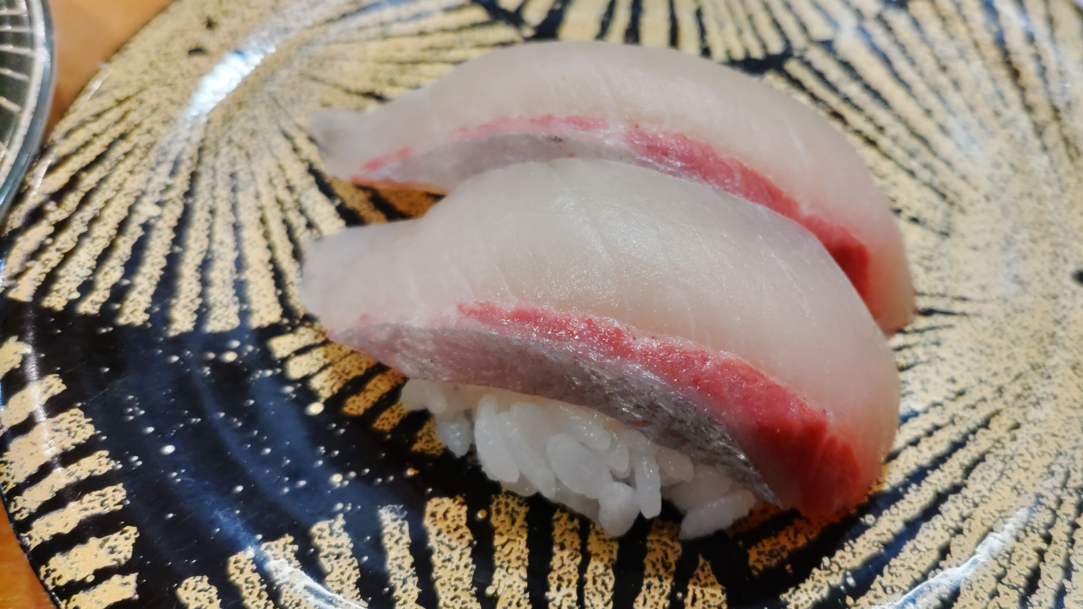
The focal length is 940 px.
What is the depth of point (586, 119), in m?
0.11
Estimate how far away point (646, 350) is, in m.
0.09
